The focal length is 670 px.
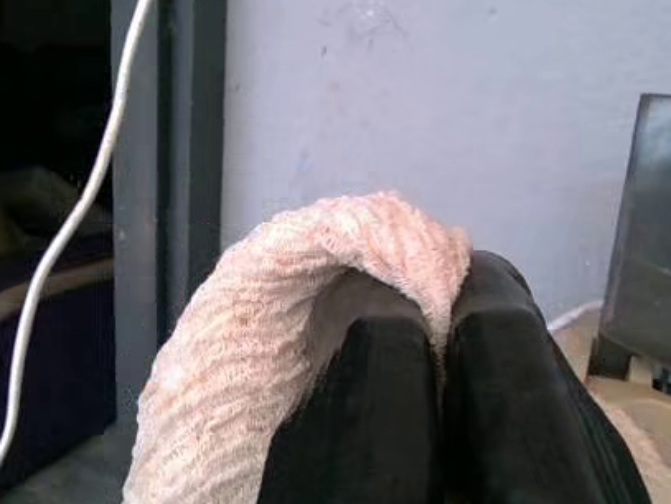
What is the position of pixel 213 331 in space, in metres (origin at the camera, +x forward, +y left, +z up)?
(0.099, 0.018, -0.012)

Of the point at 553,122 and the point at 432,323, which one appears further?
the point at 553,122

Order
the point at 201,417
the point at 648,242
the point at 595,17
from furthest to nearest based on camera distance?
the point at 595,17, the point at 648,242, the point at 201,417

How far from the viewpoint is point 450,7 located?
1.809 feet

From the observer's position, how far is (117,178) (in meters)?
0.620

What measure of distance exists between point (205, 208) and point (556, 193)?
12.69 inches

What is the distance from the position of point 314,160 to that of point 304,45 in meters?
0.105

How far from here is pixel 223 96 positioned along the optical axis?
0.640 m

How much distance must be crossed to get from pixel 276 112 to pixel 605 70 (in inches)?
11.59

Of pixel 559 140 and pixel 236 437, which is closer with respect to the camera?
pixel 236 437

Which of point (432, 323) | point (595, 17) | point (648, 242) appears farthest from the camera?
point (595, 17)

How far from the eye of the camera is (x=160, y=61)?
58.1 centimetres

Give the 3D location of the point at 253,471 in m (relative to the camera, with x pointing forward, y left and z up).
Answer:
(0.093, 0.011, -0.031)

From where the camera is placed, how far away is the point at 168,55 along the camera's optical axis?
590mm

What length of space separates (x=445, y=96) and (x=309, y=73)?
130 millimetres

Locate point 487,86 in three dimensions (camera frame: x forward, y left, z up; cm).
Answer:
(55.2, -12.8, 14.0)

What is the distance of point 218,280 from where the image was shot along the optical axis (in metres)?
0.099

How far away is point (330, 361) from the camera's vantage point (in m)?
0.073

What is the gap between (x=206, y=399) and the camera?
9.6 cm

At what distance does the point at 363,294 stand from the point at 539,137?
0.501 meters

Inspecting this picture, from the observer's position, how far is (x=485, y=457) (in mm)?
60

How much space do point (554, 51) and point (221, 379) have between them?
505 millimetres
